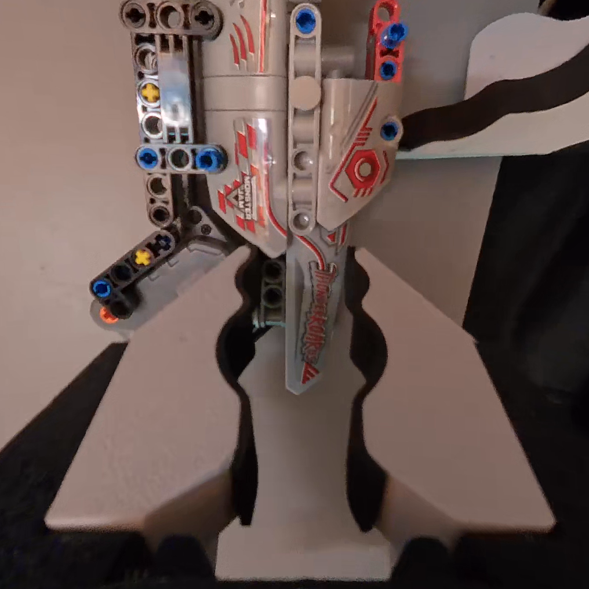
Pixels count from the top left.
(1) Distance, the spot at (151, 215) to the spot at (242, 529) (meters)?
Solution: 0.15
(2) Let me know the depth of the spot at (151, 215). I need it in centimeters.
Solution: 14
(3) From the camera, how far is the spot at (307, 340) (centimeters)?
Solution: 15
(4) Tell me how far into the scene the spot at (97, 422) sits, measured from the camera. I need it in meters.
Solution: 0.08
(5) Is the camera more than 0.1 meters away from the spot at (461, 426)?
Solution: Nope
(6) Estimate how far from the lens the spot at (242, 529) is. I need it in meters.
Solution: 0.21
